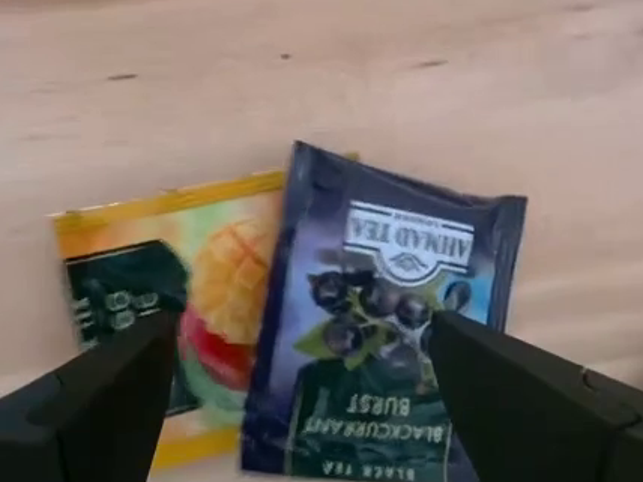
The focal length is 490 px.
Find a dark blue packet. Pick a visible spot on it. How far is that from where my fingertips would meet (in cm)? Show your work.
Where the fingertips would meet: pixel (307, 335), depth: about 11.0 cm
Dark blue packet: pixel (397, 248), depth: about 11.8 cm
Forward = object depth - fingertip depth = 11.8 - 11.0 = 0.8 cm
Right of the fingertips: about 2.2 cm
Down from the fingertips: about -2.0 cm
Total distance = sqrt(forward^2 + right^2 + down^2) = sqrt(0.8^2 + 2.2^2 + (-2.0)^2) = 3.1 cm
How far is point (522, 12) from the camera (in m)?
0.13
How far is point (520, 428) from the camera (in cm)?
7.6
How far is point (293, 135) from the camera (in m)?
0.12
